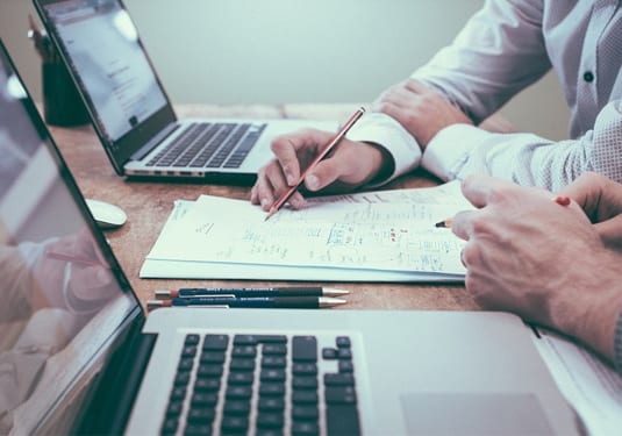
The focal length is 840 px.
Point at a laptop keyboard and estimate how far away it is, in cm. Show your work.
Position in the image: (209, 145)
Opposite edges: (147, 163), (264, 128)
Size in pixels = sqrt((264 - 147)**2 + (163 - 128)**2) = 122 px
True size ~ 12.7 cm
Depth = focal length * true size / size in pixels = 840 * 12.7 / 122 = 87.4 cm
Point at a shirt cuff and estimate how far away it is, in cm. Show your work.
Position in the image: (451, 150)
Opposite edges: (428, 170), (479, 128)
Size in pixels = sqrt((479 - 428)**2 + (170 - 128)**2) = 66 px
True size ~ 6.5 cm
Depth = focal length * true size / size in pixels = 840 * 6.5 / 66 = 82.7 cm
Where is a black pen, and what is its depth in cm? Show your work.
Position in the image: (251, 301)
Opposite edges: (147, 304), (344, 301)
Size in pixels = sqrt((344 - 147)**2 + (304 - 301)**2) = 197 px
True size ~ 14.1 cm
Depth = focal length * true size / size in pixels = 840 * 14.1 / 197 = 60.1 cm
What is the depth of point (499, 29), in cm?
92.6
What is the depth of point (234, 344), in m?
0.544
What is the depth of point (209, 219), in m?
0.708
